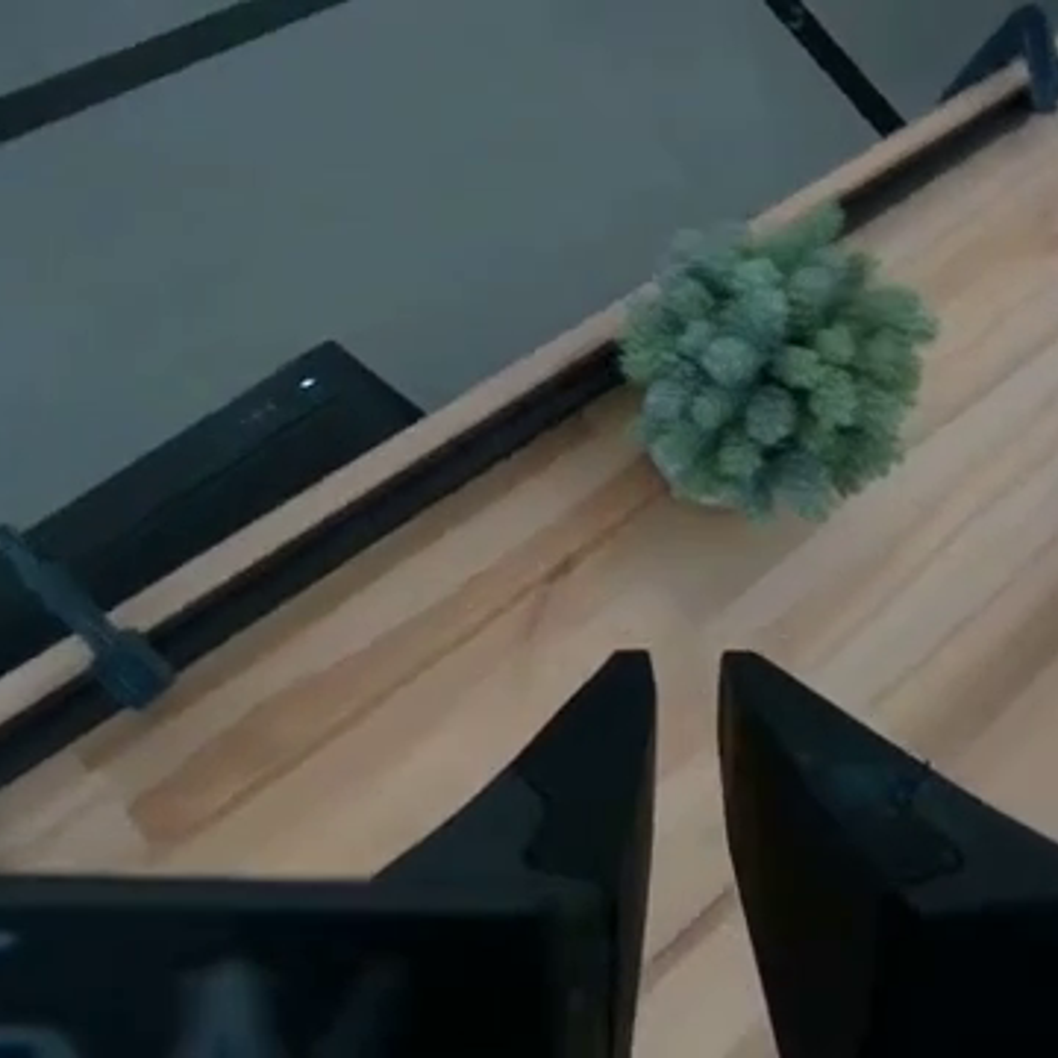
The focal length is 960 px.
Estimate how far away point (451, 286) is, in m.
1.481
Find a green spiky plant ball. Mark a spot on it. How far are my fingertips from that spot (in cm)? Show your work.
Where the fingertips would meet: at (700, 704), depth: about 11.0 cm
Green spiky plant ball: at (771, 342), depth: about 41.4 cm
Forward = object depth - fingertip depth = 41.4 - 11.0 = 30.4 cm
Right of the fingertips: about 5.9 cm
Down from the fingertips: about -10.4 cm
Total distance = sqrt(forward^2 + right^2 + down^2) = sqrt(30.4^2 + 5.9^2 + (-10.4)^2) = 32.7 cm
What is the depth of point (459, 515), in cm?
49.3
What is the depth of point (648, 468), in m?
0.526
